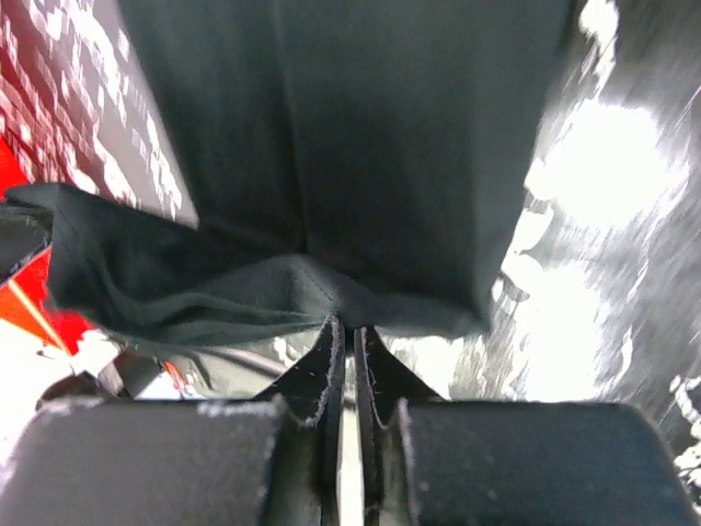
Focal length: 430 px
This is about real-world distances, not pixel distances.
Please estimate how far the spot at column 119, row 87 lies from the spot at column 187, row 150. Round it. Approximately 6cm.
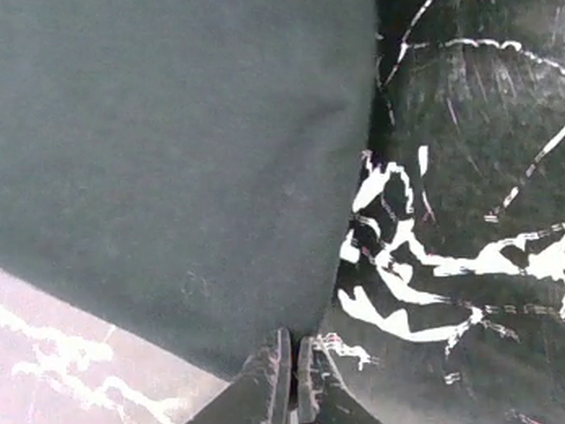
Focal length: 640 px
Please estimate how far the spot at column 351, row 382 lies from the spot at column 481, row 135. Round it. Approximately 8cm.
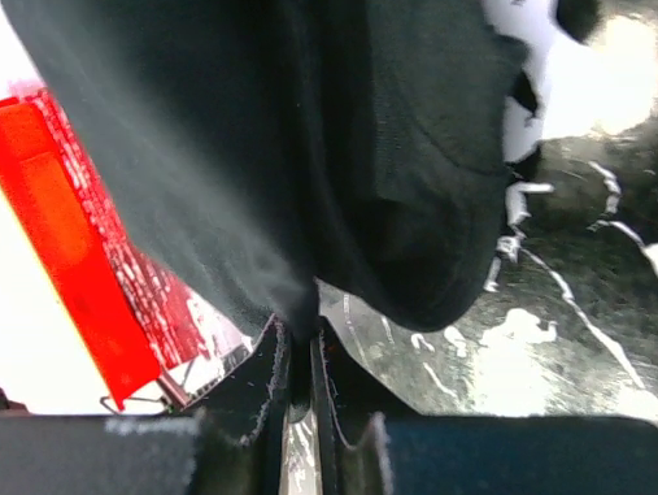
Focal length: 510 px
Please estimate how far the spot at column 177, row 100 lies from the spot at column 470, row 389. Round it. Approximately 12cm.
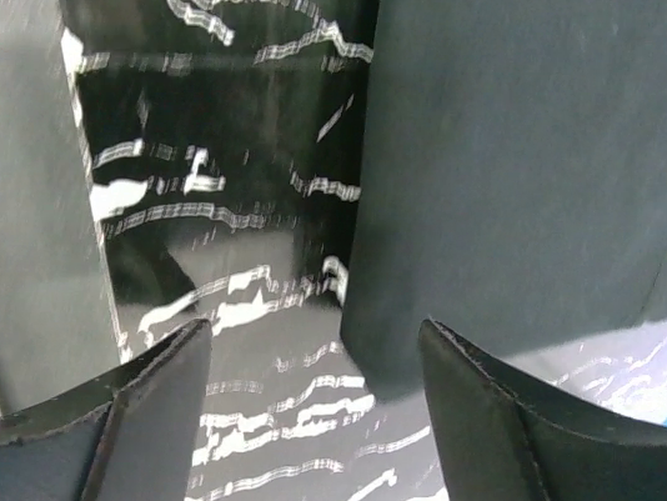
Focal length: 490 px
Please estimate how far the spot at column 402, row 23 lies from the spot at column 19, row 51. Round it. Approximately 9cm.
